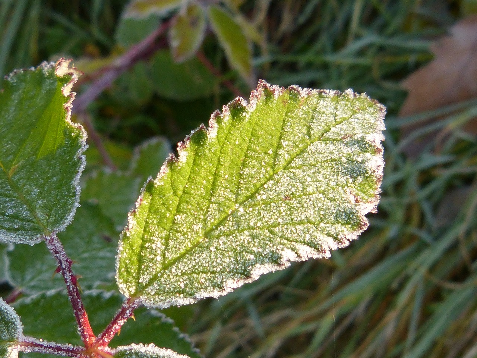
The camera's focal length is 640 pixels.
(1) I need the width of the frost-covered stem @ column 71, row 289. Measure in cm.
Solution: 0.2 centimeters
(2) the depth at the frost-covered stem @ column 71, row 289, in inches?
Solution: 4.4 inches
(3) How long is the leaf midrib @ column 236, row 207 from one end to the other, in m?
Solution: 0.050 meters
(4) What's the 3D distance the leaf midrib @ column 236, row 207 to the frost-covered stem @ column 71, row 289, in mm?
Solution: 32 millimeters
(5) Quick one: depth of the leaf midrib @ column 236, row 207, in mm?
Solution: 111 millimeters
